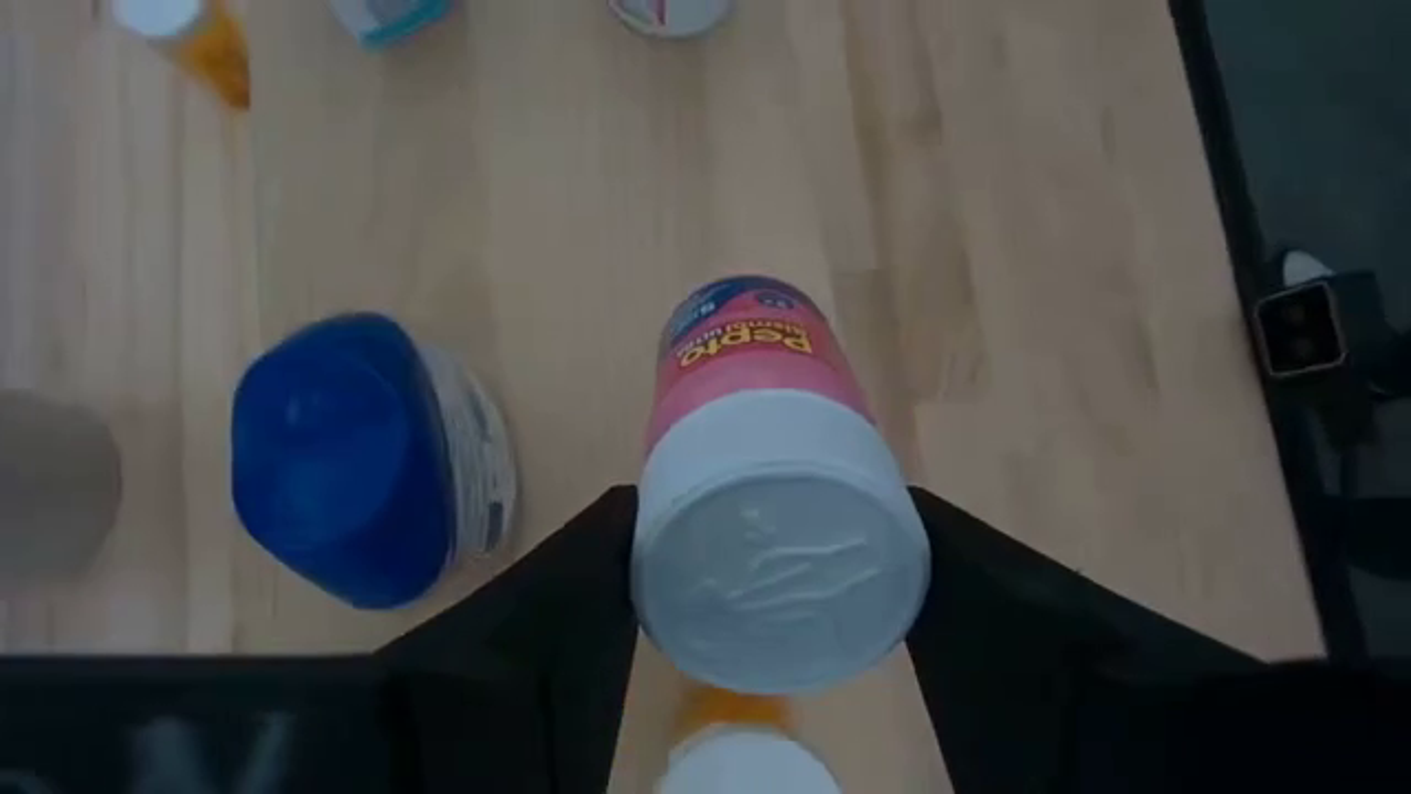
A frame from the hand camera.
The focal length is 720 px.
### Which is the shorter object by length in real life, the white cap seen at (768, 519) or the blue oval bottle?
The white cap

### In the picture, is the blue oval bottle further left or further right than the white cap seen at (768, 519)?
Left

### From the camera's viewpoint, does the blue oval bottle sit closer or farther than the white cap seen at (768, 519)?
Farther

